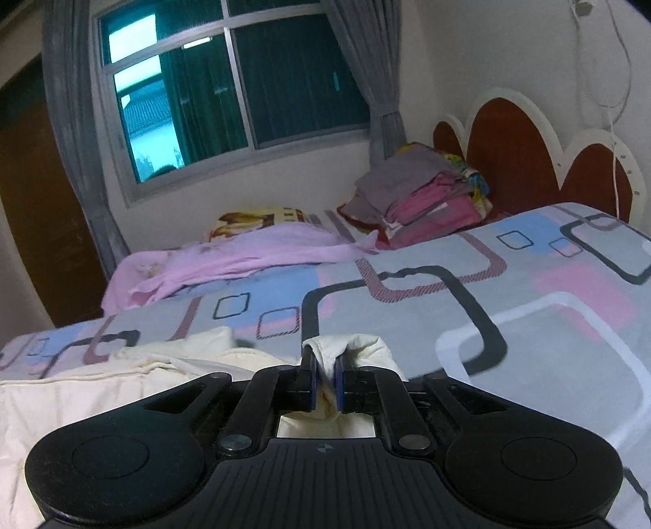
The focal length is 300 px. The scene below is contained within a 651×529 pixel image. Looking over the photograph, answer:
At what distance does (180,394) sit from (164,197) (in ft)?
6.33

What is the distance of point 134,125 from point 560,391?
2230mm

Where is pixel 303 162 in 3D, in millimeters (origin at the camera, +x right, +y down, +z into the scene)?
(-121, -722, 1742)

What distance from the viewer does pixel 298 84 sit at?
157.6 centimetres

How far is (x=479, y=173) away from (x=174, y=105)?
177.6cm

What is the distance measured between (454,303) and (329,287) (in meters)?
0.21

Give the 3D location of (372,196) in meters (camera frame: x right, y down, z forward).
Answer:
(0.243, -0.430, 1.482)

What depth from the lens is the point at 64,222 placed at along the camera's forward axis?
1.53 metres

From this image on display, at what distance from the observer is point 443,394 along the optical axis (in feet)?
0.25

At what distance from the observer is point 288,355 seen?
39.2 centimetres

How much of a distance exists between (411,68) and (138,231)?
204.5 cm

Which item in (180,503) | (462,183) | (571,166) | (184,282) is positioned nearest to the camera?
(180,503)

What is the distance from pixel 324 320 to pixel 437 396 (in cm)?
36.9

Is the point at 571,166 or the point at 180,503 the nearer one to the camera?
the point at 180,503

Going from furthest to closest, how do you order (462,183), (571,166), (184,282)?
(462,183)
(571,166)
(184,282)

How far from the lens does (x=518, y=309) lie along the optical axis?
0.36m

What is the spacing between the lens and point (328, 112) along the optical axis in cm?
168.0

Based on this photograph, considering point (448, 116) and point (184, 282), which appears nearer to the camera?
point (184, 282)

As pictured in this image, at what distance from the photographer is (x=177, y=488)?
1.57 inches

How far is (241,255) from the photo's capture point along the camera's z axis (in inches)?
28.91

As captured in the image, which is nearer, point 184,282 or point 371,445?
point 371,445

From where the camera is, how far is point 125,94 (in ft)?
4.50

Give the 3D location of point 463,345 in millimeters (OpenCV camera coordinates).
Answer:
(170, 77, 341)
